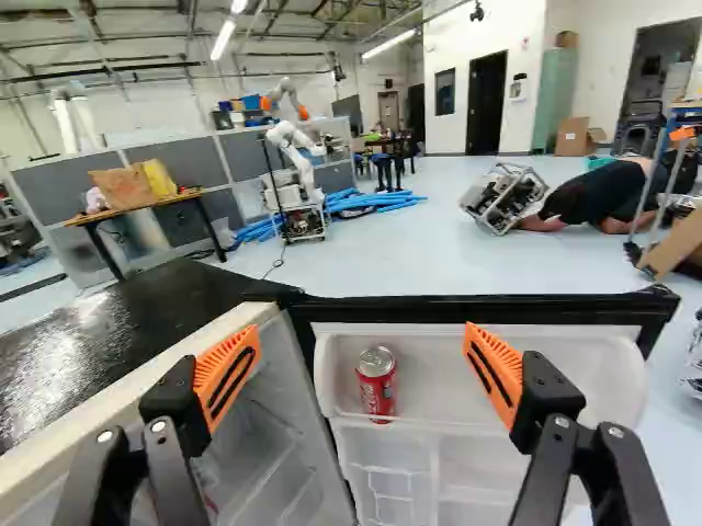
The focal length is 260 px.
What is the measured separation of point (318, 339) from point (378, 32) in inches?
352.33

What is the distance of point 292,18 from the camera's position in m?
6.49

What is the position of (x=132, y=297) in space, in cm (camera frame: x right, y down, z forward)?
(-38.8, 4.1, 43.9)

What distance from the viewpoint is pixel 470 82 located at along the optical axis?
6.20 metres

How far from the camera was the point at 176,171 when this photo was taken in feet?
8.43

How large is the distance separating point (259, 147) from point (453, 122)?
5963mm

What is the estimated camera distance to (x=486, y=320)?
32.0 cm

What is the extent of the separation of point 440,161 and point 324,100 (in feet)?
12.77

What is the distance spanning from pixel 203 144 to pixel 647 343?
3.33 metres

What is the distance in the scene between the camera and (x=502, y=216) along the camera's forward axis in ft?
7.67

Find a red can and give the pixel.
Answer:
[375,387]

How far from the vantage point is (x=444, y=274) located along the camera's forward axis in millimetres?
1943

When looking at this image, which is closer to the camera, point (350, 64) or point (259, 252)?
point (259, 252)

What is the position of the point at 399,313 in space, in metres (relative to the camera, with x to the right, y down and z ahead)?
(0.049, 0.052, 0.336)

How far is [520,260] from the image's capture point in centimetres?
197.2

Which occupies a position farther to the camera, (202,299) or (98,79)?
(98,79)

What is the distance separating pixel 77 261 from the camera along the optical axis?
2544 millimetres

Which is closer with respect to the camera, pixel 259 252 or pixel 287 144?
pixel 287 144
